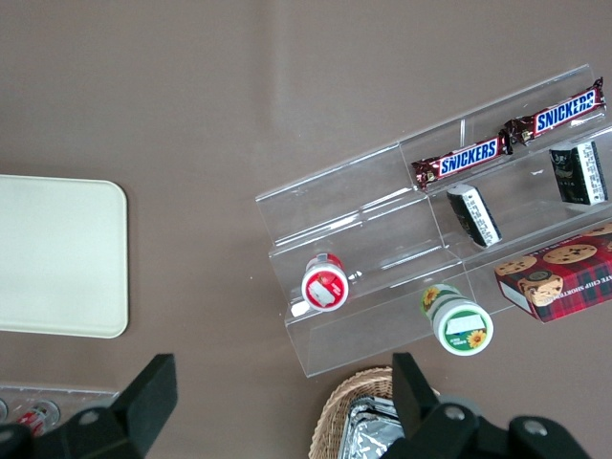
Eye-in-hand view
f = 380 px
* **the spot at column 254, row 295 range from camera (cm):** 59.0
* **deeper object, the spot at column 516, row 206 vs the spot at column 326, row 286:** spot at column 516, row 206
* **the spot at column 406, row 365 observed depth (cm):** 12.6
* **the spot at column 193, row 306 camera range (cm):** 59.8
* **camera depth of the spot at column 120, row 288 (cm):** 59.9
* **the spot at column 120, row 240 camera depth (cm):** 58.9
